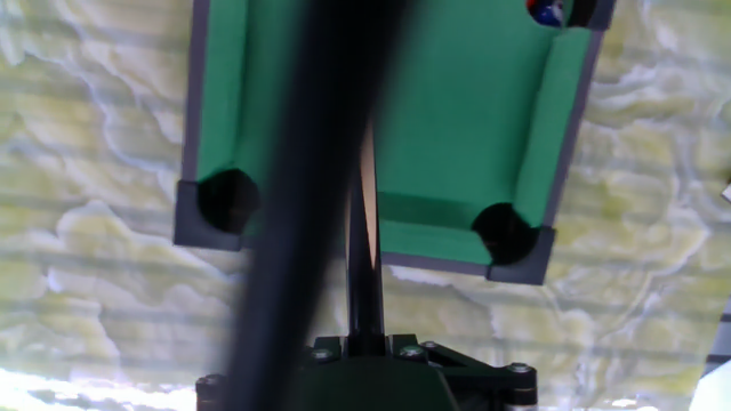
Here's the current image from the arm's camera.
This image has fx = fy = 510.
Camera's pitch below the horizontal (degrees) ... 74
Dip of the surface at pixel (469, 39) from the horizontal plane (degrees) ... 2
